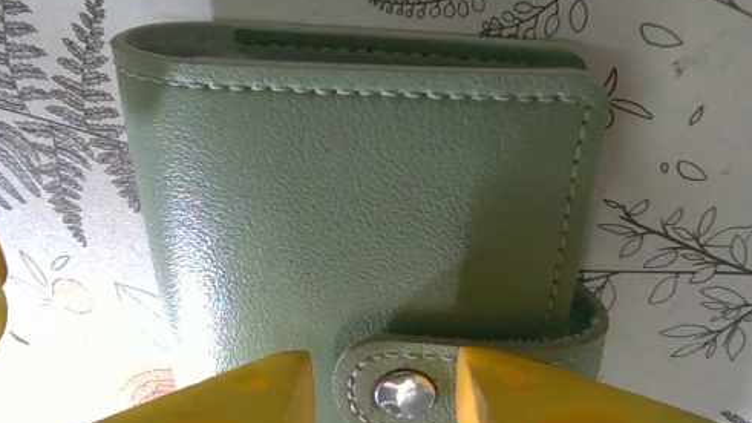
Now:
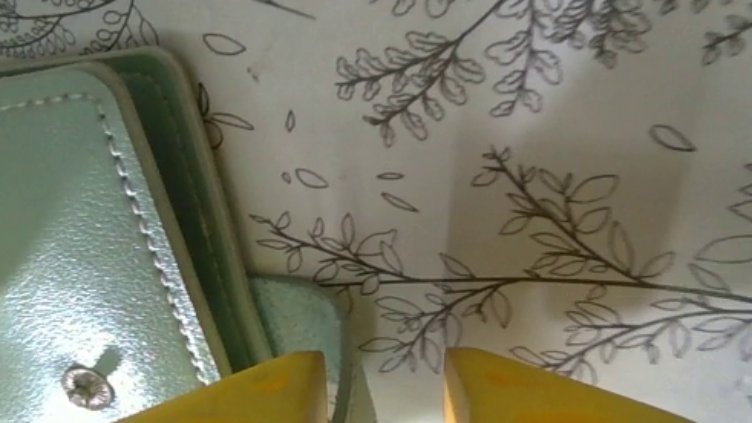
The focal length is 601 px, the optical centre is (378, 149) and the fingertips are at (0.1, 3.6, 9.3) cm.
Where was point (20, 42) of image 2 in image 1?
[413, 0]
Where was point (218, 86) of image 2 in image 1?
[632, 74]
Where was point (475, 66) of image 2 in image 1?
out of view
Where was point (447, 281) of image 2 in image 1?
out of view
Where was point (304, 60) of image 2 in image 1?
[740, 62]
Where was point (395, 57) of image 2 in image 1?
out of view
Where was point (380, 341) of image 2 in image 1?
[687, 327]
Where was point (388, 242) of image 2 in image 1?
[743, 236]
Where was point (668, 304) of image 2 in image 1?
out of view
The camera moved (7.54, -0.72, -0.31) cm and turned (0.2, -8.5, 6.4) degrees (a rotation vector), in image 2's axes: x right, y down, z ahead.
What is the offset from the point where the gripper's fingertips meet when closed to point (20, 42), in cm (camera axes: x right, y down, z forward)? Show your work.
Match in image 1: (413, 0)
Lens distortion: small
Without the rotation = (413, 0) rotated by (-0.2, 8.5, -6.4) degrees = (486, -8)
Parallax in x = 486 − 20 = 466 px
Pixels from centre = 486 − 378 = 108 px
Depth = (focal length × move right − pixels from centre × move ahead) / parallax = (601 × 7.54 − 108 × (-0.31)) / 466 = (4531.54 − (-33.48)) / 466 = 4565.02 / 466 = 9.8 cm
Right of the camera = (x − centre x) × depth / focal length = (20 − 378) × 9.8 / 601 = -5.8 cm
Down from the camera = (y − centre y) × depth / focal length = (42 − 149) × 9.8 / 601 = -1.7 cm
From the fingertips = (right, down, depth) − fingertips = (-5.8, -1.7, 9.8) − (0.1, 3.6, 9.3) = (-5.9, -5.3, 0.5) cm
Between the fingers? no
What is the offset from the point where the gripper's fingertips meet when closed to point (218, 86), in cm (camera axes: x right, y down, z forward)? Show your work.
Match in image 1: (632, 74)
Lens distortion: small
Without the rotation = (632, 74) rotated by (-0.2, 8.5, -6.4) degrees = (734, 35)
Parallax in x = 734 − 218 = 516 px
Pixels from centre = 734 − 378 = 356 px
Depth = (focal length × move right − pixels from centre × move ahead) / parallax = (601 × 7.54 − 356 × (-0.31)) / 516 = (4531.54 − (-110.36)) / 516 = 4641.9 / 516 = 9.0 cm
Right of the camera = (x − centre x) × depth / focal length = (218 − 378) × 9.0 / 601 = -2.4 cm
Down from the camera = (y − centre y) × depth / focal length = (86 − 149) × 9.0 / 601 = -0.9 cm
From the fingertips = (right, down, depth) − fingertips = (-2.4, -0.9, 9.0) − (0.1, 3.6, 9.3) = (-2.5, -4.5, -0.3) cm
Between the fingers? no
